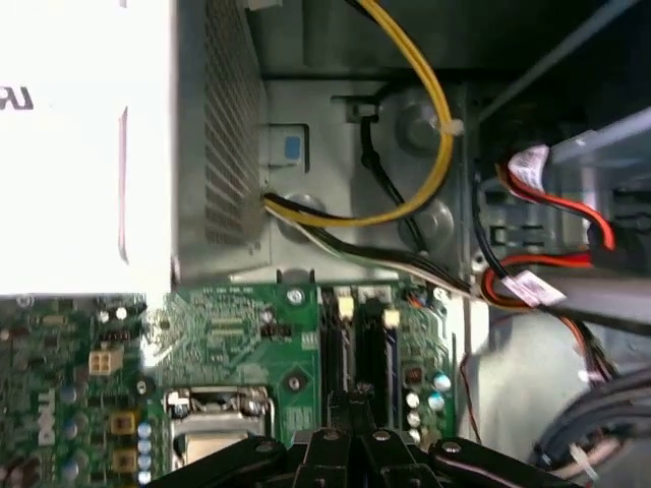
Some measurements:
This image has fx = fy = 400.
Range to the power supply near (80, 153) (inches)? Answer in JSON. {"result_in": 2.3}
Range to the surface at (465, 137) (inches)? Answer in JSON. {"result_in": 8.5}
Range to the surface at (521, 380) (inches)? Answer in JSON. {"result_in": 8.8}
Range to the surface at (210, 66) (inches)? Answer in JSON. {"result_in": 3.3}
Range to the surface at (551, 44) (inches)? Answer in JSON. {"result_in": 6.9}
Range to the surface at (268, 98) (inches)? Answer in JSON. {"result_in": 8.5}
